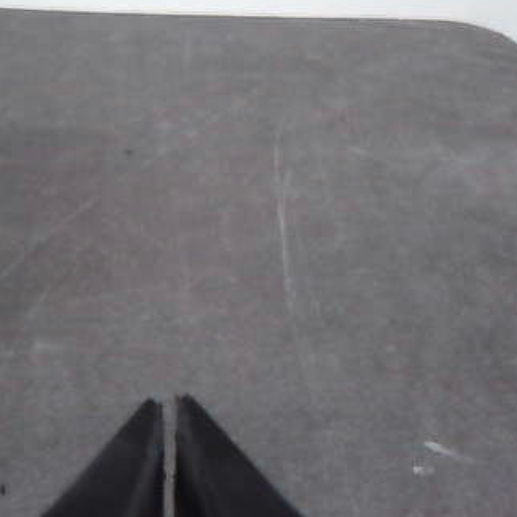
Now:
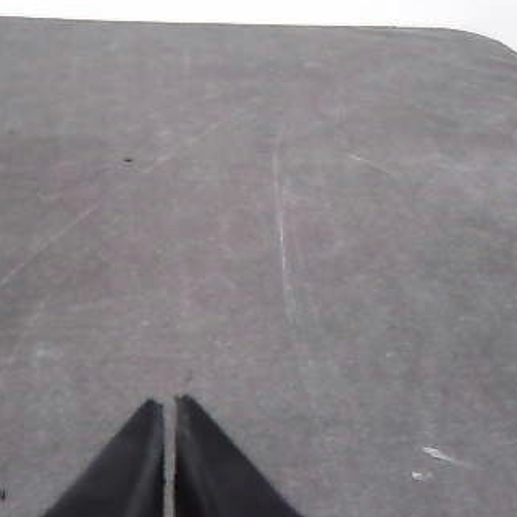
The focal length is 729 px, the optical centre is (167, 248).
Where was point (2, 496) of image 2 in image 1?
[2, 491]
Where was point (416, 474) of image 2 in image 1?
[417, 469]
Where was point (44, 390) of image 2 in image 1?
[44, 384]
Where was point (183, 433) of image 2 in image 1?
on the gripper
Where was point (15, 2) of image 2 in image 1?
out of view
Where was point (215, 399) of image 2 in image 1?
[216, 393]
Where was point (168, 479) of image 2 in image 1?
[168, 474]
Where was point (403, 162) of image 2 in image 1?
[404, 155]
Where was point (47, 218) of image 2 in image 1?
[47, 211]
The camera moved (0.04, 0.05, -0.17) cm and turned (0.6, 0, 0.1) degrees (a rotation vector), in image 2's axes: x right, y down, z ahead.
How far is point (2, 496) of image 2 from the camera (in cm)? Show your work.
Match in image 1: (2, 491)
Lens distortion: small
With the camera's turn undone = (2, 491) rotated by (-0.6, 0, -0.1) degrees = (2, 500)
Disparity in y = 500 - 496 = 4 px, too small to triangulate
Depth ~ 24.5 cm
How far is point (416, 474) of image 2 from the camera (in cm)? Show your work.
Match in image 1: (417, 469)
Lens distortion: small
With the camera's turn undone = (417, 469) rotated by (-0.6, 0, -0.1) degrees = (418, 477)
Disparity in y = 477 - 474 = 3 px, too small to triangulate
Depth ~ 26.4 cm
